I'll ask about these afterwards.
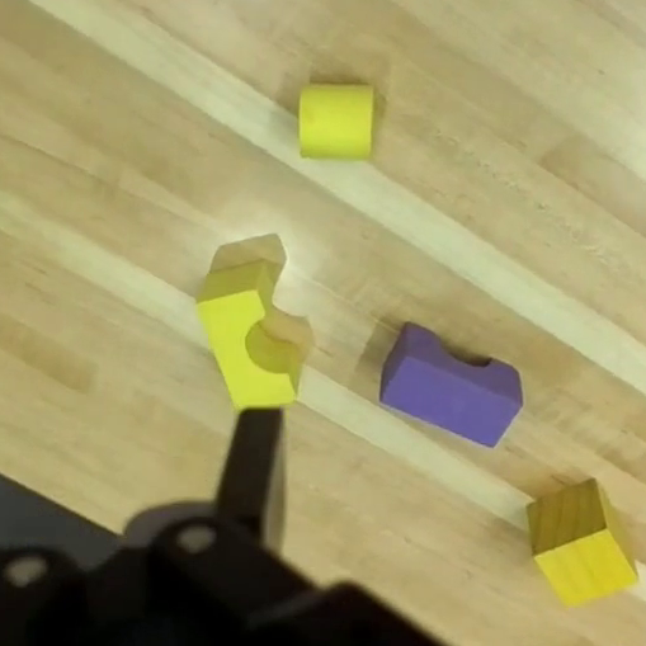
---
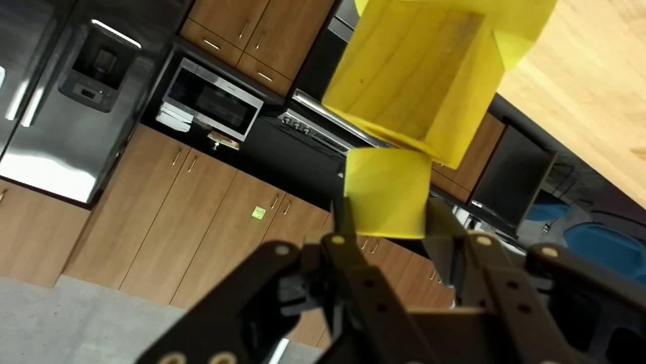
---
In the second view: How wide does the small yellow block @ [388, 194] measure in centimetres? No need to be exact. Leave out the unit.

4

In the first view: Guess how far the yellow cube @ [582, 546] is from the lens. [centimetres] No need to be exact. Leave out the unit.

58

